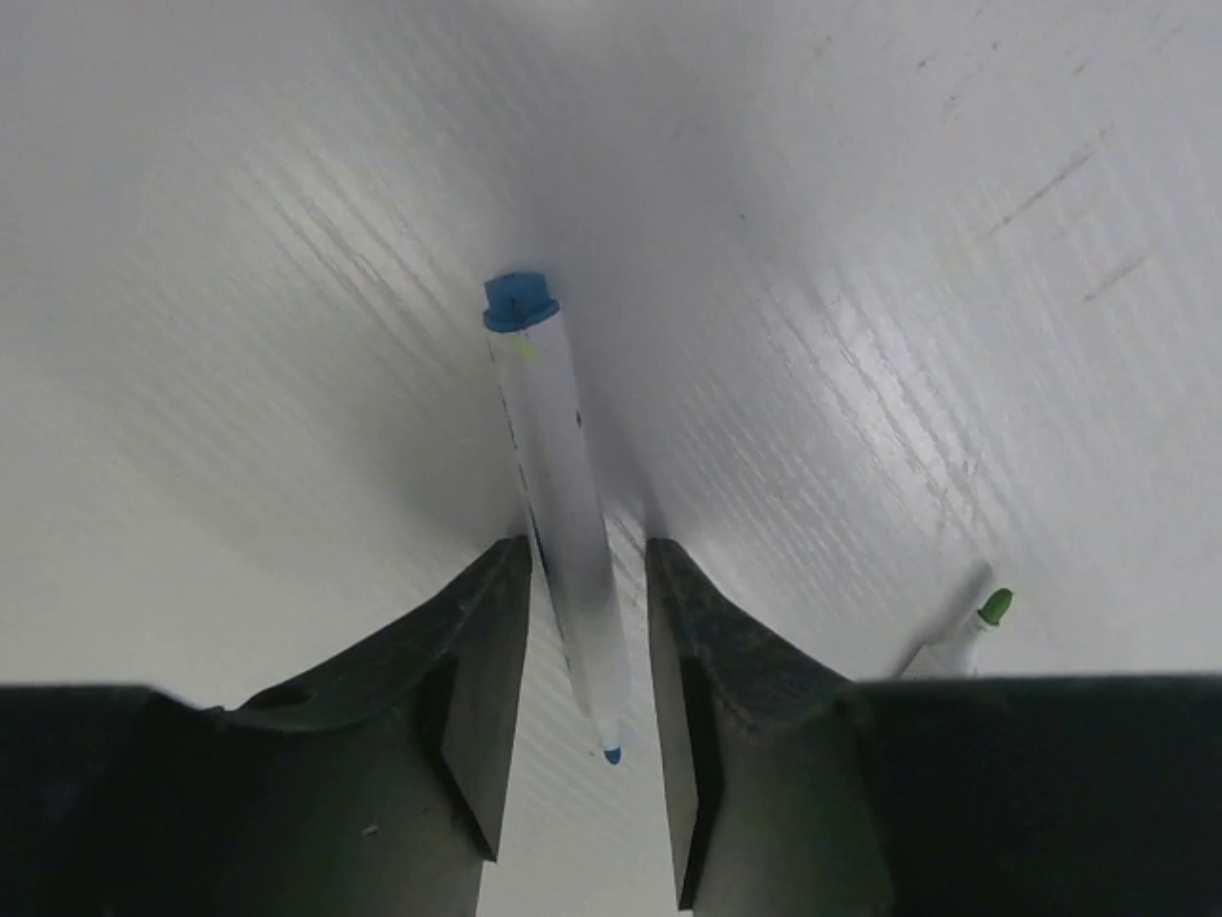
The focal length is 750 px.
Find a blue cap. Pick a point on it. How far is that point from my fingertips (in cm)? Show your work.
Where the fingertips would meet: at (587, 550), depth ≈ 14.9 cm
Blue cap: at (520, 300), depth ≈ 12.2 cm
Ahead = object depth - fingertip depth = 12.2 - 14.9 = -2.7 cm
Right of the fingertips ≈ -1.0 cm
Down from the fingertips ≈ -4.4 cm
Straight-line distance = √(ahead² + right² + down²) = √((-2.7)² + (-1.0)² + (-4.4)²) = 5.3 cm
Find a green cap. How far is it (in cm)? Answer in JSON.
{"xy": [995, 610], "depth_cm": 14.7}
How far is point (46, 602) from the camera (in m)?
0.16
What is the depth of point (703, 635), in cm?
9.3
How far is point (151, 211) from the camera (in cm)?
11.9
